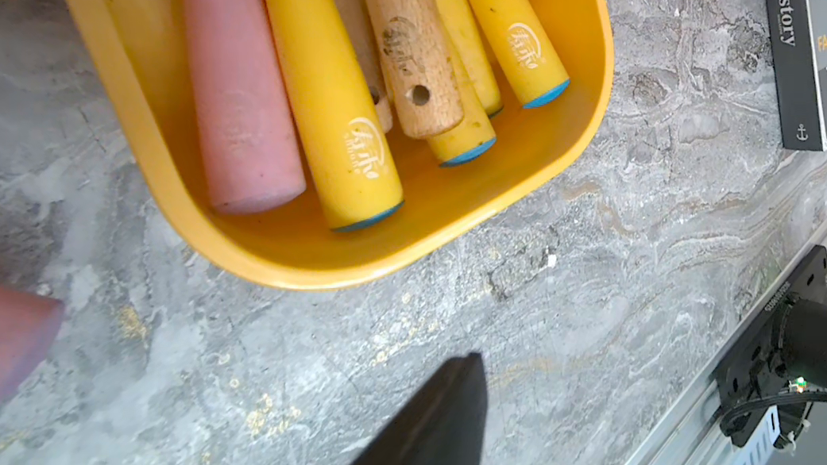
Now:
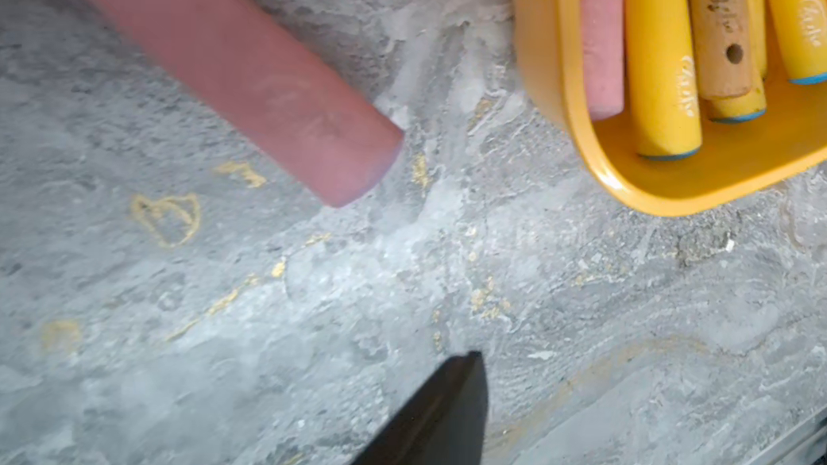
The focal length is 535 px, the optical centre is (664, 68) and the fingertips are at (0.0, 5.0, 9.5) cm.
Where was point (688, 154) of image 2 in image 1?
[387, 213]
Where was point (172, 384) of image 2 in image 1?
out of view
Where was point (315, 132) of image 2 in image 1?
out of view
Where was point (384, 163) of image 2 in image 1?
[33, 345]
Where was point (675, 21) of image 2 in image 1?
[334, 84]
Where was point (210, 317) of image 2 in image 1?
out of view
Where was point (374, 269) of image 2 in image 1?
[103, 443]
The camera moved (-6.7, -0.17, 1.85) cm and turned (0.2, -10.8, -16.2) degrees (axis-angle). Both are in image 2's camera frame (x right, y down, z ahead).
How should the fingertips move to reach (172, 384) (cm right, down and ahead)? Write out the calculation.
Same point in image 1: out of view, so can't triangulate
Depth ≈ 14.9 cm
Right of the camera ≈ -13.8 cm
Down from the camera ≈ 8.3 cm
Offset = (right, down, depth) − fingertips = (-13.8, 8.3, 14.9) − (0.0, 5.0, 9.5) = (-13.8, 3.3, 5.4) cm
Between the fingers? no
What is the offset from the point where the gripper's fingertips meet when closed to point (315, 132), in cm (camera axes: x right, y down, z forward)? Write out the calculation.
Same point in image 1: out of view, so can't triangulate
Depth ≈ 13.1 cm
Right of the camera = (x − centre x) × depth ÷ focal length = (315 − 664) × 13.1 ÷ 535 = -8.5 cm
Down from the camera = (y − centre y) × depth ÷ focal length = (132 − 68) × 13.1 ÷ 535 = 1.6 cm
Offset = (right, down, depth) − fingertips = (-8.5, 1.6, 13.1) − (0.0, 5.0, 9.5) = (-8.5, -3.4, 3.6) cm
Between the fingers? no
